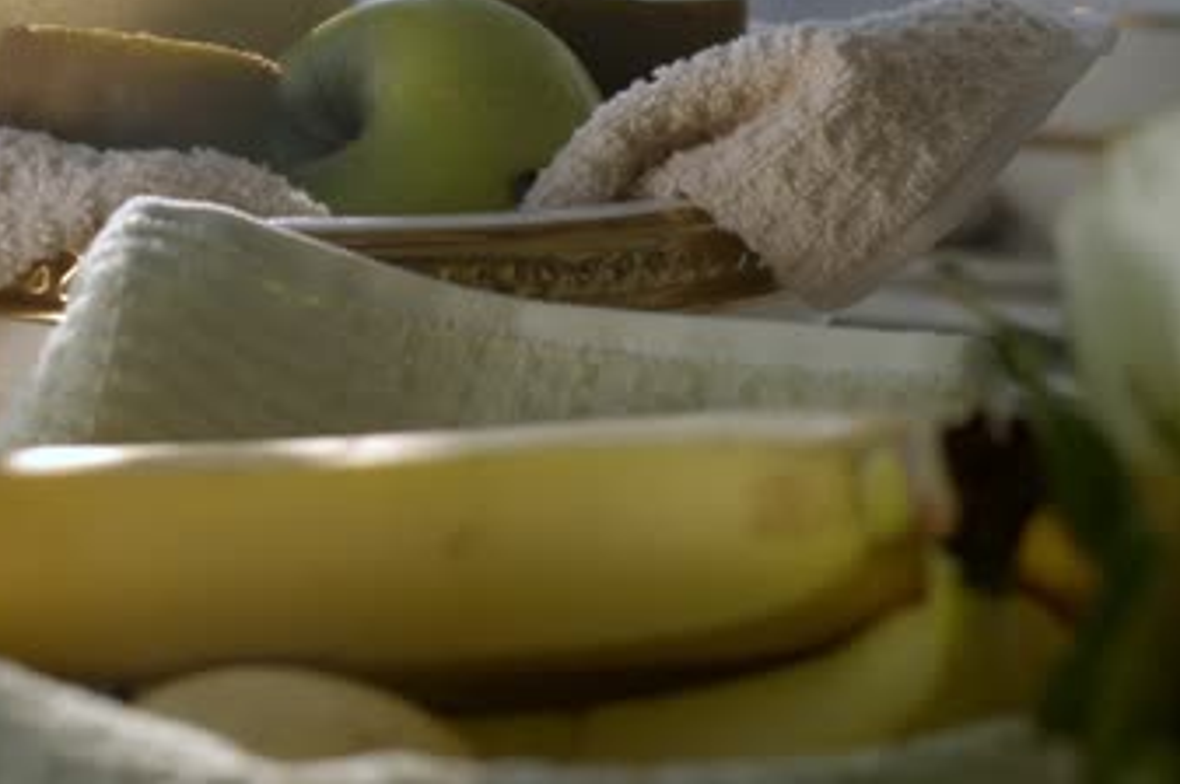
Let me know the depth of the fruit bowl at pixel column 418, row 246. In centimeters, please. Leave out the unit.
82.1
How much distance lies between the fruit bowl at pixel column 418, row 246 and the folded cloth napkin at pixel column 411, row 344, point to point, in centimeters? Leave out the unit.
6.5
Of the folded cloth napkin at pixel column 411, row 344 and the green apple, which one is farther from the camera?
green apple
